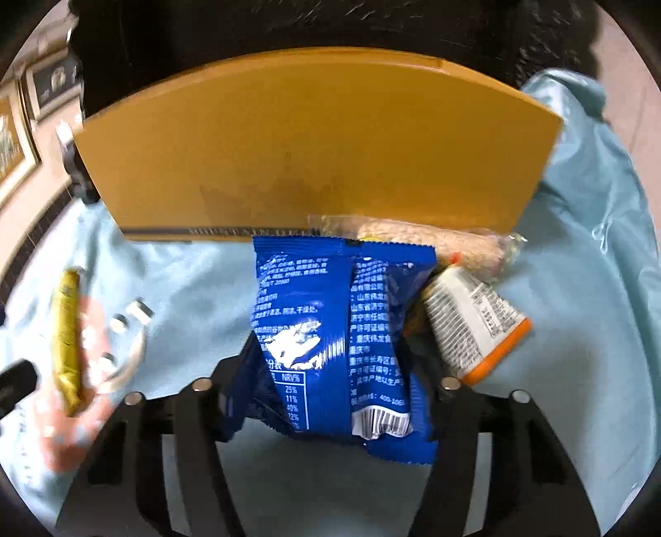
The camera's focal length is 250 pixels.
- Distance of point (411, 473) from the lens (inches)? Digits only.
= 3.3
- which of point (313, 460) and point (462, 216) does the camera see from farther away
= point (462, 216)
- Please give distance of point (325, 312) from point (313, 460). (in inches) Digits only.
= 2.8
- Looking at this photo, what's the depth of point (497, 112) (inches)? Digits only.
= 3.2
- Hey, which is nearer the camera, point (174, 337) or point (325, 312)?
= point (325, 312)
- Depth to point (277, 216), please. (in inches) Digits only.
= 5.9
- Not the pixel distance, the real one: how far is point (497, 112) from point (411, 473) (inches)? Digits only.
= 6.8
